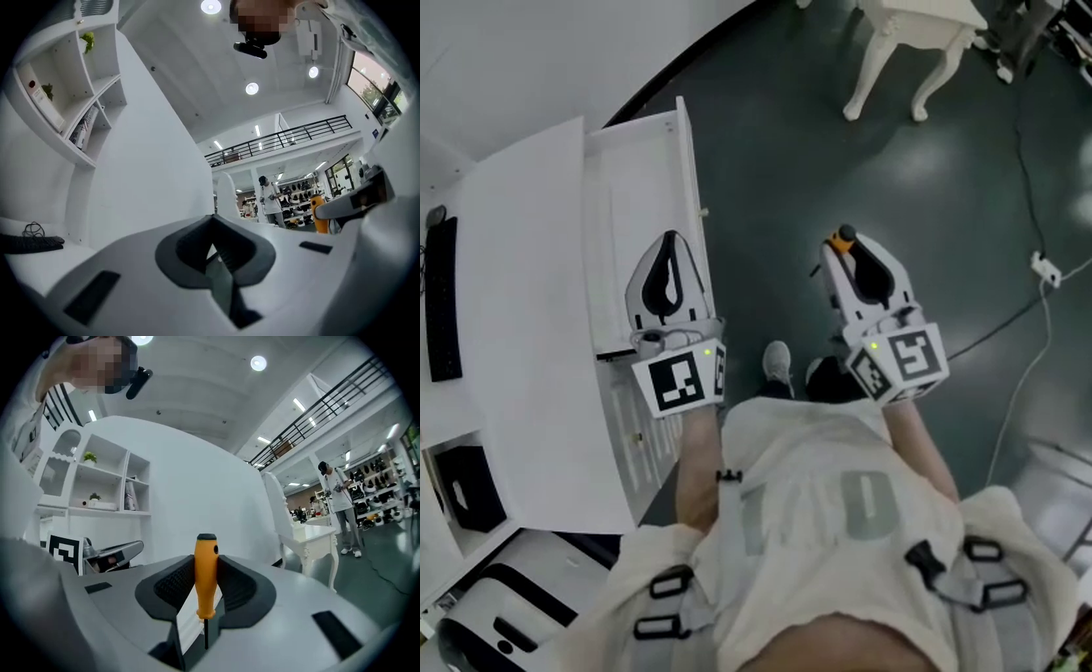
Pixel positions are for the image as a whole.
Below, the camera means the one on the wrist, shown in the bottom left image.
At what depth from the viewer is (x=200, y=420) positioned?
3.69 m

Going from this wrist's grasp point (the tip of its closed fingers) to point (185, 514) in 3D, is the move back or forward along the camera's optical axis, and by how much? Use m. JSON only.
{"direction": "forward", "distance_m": 1.063}

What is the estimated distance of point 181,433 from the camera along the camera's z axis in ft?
5.05

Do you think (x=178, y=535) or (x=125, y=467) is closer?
(x=125, y=467)

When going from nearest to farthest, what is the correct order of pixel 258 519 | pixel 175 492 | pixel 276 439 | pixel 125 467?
pixel 125 467, pixel 175 492, pixel 258 519, pixel 276 439

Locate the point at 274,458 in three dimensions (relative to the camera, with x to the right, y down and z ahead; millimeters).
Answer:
(2782, -1994, 3461)

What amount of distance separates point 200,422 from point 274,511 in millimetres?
4929

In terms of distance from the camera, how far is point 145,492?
0.94 meters

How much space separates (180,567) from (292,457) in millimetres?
4225

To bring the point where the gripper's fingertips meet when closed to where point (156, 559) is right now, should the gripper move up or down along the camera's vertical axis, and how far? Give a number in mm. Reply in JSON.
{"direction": "down", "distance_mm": 451}

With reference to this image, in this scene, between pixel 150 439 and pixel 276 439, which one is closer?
pixel 150 439

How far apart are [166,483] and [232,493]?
97.7cm

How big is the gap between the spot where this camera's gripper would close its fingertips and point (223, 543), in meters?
1.24

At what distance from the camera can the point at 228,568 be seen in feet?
0.27

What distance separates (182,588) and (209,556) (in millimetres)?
42

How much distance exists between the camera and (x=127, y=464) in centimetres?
87.8

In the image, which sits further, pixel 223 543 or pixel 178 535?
pixel 223 543

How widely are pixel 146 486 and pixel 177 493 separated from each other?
38.5cm

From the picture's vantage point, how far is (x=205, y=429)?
4.22 m

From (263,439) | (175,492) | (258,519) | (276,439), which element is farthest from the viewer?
(263,439)

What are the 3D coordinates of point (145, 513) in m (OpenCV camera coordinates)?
(-0.592, 0.066, 0.837)

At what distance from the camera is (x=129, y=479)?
28.94 inches

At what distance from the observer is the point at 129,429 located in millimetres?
1170

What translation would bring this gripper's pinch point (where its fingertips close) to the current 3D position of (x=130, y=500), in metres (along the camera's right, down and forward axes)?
(-0.661, -0.105, 0.611)

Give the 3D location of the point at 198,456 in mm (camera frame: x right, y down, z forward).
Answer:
(-160, -813, 1496)

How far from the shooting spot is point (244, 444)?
15.244 feet

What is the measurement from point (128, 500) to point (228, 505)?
123.0 cm
